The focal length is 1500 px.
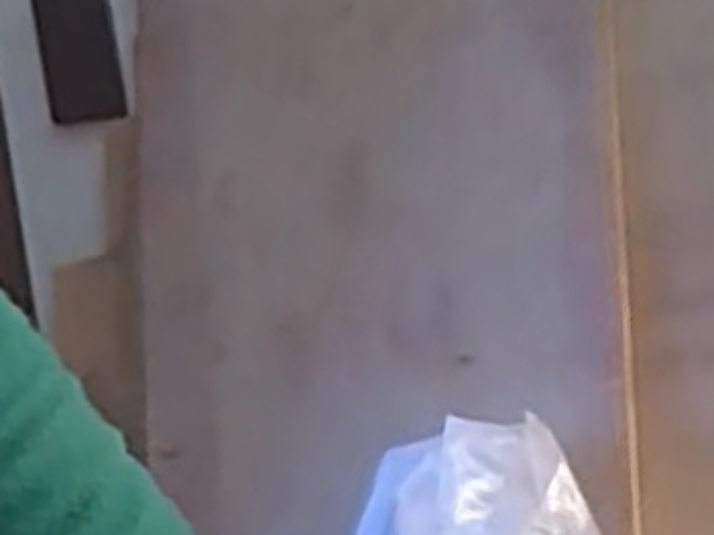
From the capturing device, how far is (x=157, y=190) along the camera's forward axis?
129.6 cm

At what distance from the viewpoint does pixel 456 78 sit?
113.2cm

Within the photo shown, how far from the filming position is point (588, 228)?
108.8 cm

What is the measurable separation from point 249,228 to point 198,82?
0.490ft

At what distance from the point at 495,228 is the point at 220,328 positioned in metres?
0.28

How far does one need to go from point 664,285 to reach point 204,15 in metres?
0.47

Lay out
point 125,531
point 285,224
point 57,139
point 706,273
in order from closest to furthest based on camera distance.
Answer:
point 125,531 → point 706,273 → point 285,224 → point 57,139

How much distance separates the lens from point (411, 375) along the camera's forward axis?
44.91 inches

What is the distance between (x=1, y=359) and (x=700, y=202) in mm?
797

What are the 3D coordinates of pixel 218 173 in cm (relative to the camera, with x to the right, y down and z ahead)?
(-11.5, -7.8, 125.8)

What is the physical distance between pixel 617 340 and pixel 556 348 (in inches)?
1.76

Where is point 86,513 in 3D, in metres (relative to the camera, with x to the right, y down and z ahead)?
(-0.059, 0.054, 0.334)

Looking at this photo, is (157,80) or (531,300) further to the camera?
(157,80)

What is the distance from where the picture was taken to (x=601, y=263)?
3.560ft

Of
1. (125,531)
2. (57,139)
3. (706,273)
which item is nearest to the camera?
(125,531)

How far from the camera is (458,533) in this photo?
0.95 meters

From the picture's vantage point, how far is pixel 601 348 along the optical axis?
107.3cm

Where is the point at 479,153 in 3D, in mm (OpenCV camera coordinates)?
(91, -85, 1117)

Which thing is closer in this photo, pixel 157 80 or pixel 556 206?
pixel 556 206

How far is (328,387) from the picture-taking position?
47.21 inches

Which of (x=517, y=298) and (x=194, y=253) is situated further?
(x=194, y=253)

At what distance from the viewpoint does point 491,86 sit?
3.667 feet

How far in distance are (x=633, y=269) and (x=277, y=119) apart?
329 millimetres
